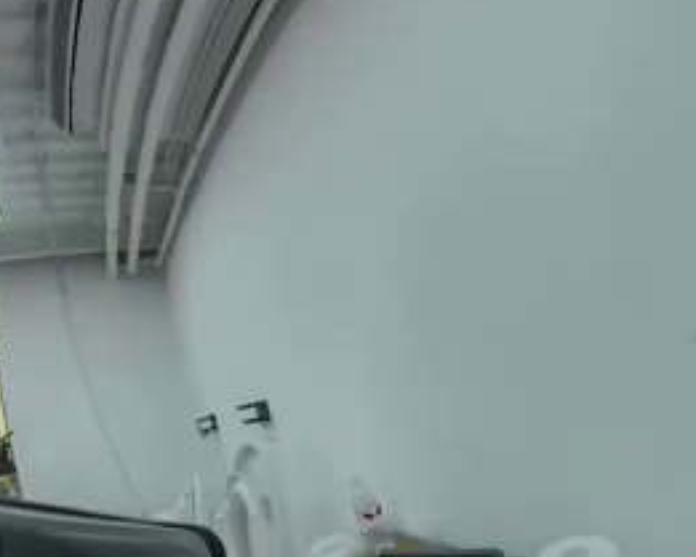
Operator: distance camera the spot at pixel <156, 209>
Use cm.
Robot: 344
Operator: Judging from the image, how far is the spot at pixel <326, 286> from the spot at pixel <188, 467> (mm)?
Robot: 3293
